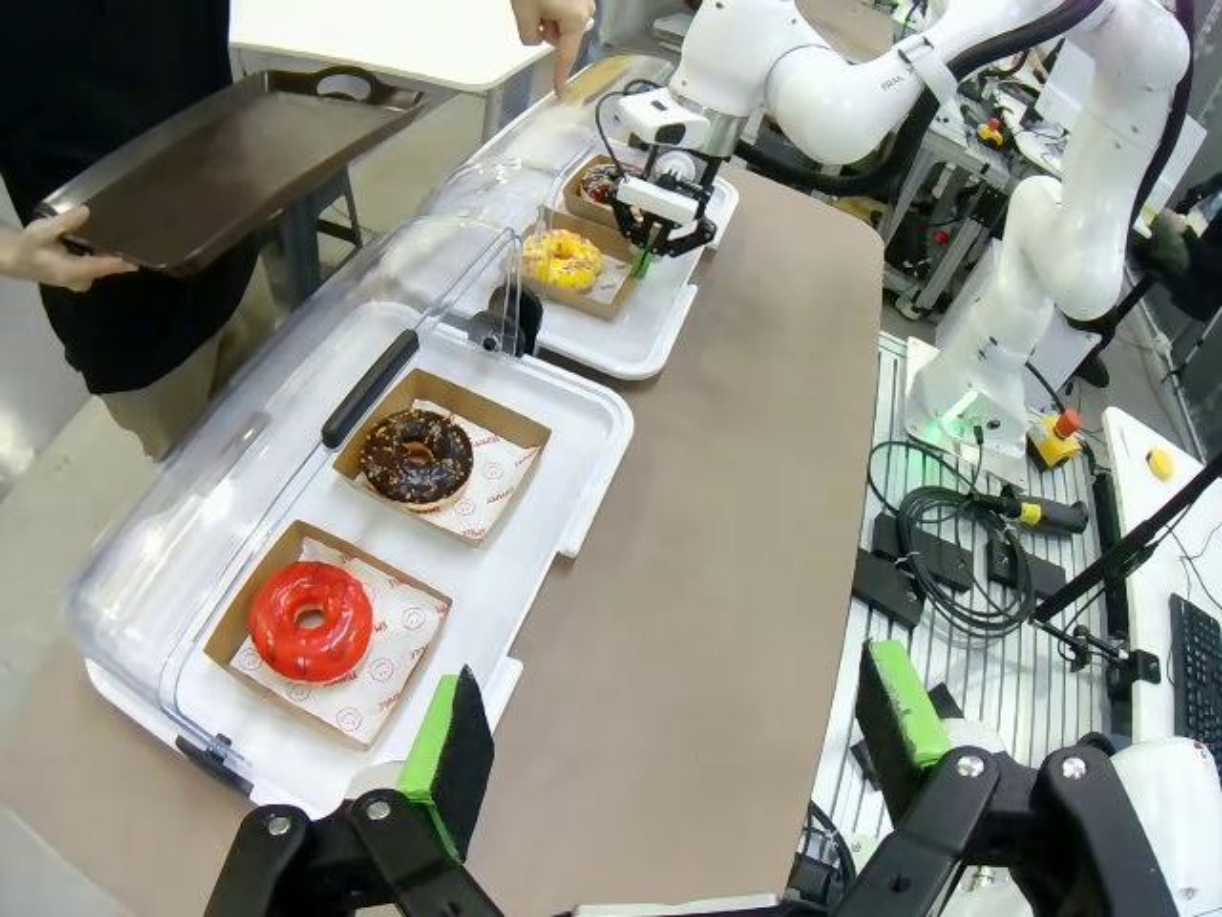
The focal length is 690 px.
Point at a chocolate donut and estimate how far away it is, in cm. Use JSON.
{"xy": [417, 459], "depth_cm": 55.6}
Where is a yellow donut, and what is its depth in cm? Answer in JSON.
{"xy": [562, 258], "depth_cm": 75.2}
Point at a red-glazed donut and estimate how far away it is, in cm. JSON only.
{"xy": [308, 654], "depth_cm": 43.6}
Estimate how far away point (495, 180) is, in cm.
55.9
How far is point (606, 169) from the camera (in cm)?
86.7
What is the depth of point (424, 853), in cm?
8.4
